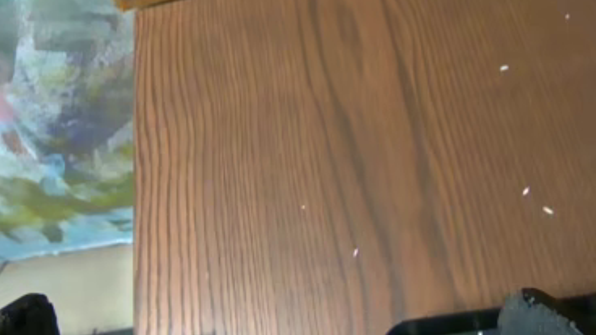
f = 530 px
* **the surface at column 25, row 193 to the surface at column 583, row 39 dist:** 949 millimeters
* **the surface at column 439, row 52 to the surface at column 514, row 144 dist:** 108 millimeters
* **the surface at column 180, row 199 to the surface at column 349, row 233 dist:** 153 millimeters
* **the surface at column 514, row 144 distance from viewpoint:** 437 millimeters
* **depth reading for the surface at column 298, row 195:** 452 millimeters
